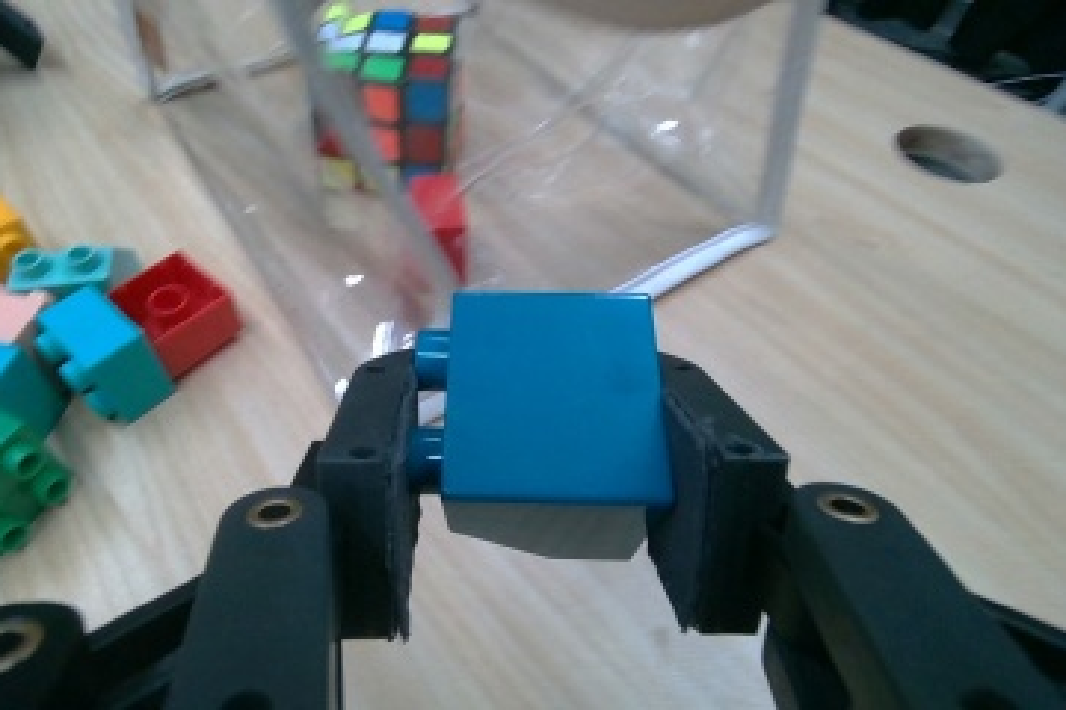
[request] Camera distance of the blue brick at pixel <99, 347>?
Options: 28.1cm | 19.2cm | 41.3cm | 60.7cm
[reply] 19.2cm
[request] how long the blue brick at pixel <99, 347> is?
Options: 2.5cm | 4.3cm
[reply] 4.3cm
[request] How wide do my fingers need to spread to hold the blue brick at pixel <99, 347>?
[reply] 2.6cm
